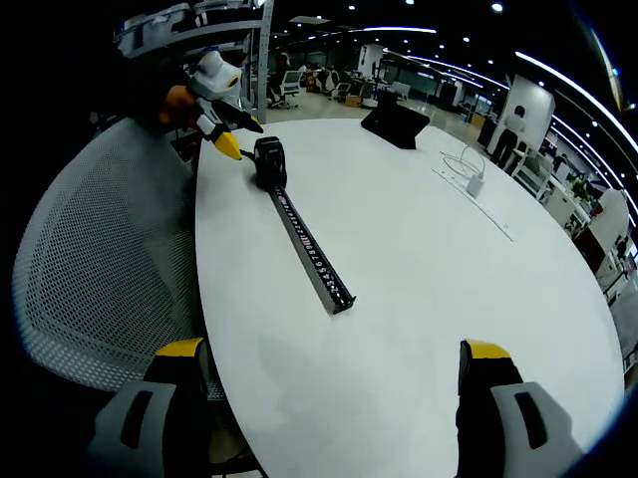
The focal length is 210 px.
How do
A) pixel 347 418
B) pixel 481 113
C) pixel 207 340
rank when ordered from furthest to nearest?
pixel 481 113, pixel 207 340, pixel 347 418

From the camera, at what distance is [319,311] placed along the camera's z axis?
0.229 meters

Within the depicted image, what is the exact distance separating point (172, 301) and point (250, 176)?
11.27 inches

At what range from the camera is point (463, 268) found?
0.958 ft

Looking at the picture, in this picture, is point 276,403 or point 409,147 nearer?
point 276,403

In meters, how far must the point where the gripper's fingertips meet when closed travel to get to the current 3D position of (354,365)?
0.093

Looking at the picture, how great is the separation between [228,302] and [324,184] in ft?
0.907

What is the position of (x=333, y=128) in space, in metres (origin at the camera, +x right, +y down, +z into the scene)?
(0.022, -0.395, 0.648)

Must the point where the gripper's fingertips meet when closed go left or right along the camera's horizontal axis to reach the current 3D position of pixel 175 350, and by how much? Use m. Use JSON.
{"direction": "left", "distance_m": 0.081}

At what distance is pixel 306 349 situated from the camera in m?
0.198

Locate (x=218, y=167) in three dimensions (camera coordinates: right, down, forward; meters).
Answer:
(-0.248, -0.176, 0.418)

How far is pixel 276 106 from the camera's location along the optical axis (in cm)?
347.2

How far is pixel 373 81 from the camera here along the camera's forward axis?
3843mm

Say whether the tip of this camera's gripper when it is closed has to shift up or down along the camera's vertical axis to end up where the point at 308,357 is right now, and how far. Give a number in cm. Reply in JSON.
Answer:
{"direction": "down", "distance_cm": 5.2}

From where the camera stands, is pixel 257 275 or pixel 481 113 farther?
pixel 481 113

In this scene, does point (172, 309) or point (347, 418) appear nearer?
point (347, 418)

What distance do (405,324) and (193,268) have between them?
297 millimetres

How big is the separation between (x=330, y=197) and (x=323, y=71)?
5563mm

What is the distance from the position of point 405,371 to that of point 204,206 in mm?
389

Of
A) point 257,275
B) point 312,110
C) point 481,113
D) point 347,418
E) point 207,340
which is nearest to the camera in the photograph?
point 347,418

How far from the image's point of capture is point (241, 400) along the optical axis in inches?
5.93

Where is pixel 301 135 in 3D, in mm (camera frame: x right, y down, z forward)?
(-76, -325, 572)

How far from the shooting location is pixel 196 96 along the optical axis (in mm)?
232

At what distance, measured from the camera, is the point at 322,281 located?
0.238 metres

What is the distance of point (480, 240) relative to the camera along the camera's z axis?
34.7 centimetres

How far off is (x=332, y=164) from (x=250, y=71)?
4.614 ft

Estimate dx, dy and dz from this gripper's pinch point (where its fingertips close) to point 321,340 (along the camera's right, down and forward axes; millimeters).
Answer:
(-10, 39, 81)
